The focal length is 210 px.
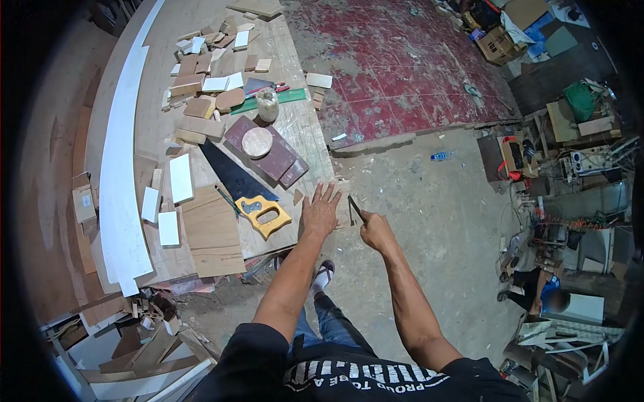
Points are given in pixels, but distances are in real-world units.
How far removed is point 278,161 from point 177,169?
342mm

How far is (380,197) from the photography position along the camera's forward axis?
1417mm

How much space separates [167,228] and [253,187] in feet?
1.031

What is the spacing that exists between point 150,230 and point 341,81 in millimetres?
1425

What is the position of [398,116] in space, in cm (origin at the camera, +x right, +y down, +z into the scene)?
(47.4, -66.7, 134.4)

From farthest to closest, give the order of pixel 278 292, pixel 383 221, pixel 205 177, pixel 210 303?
pixel 210 303 → pixel 205 177 → pixel 383 221 → pixel 278 292

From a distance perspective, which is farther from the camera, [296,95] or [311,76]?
[311,76]

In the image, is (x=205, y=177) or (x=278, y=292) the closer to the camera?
(x=278, y=292)

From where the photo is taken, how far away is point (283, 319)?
27.7cm

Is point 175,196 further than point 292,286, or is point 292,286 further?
point 175,196

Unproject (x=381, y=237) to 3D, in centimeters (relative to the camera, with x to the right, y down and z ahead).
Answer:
(10.7, 6.5, 44.4)

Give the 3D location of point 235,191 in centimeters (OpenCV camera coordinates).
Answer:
(-29.0, -5.0, 56.0)

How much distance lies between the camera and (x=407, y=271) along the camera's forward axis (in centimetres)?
39.4

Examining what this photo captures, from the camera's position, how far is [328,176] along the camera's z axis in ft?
2.055

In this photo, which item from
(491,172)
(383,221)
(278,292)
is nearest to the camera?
(278,292)

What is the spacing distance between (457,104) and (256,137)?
1830 mm

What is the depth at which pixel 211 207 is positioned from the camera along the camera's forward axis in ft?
1.783

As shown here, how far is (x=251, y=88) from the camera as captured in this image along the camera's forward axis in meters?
0.574

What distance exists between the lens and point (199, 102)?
1.733 feet

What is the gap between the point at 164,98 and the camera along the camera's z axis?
0.485 m

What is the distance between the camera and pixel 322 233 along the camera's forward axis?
18.79 inches

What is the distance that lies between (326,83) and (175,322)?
2.070 m

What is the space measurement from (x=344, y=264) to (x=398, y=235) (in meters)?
0.453
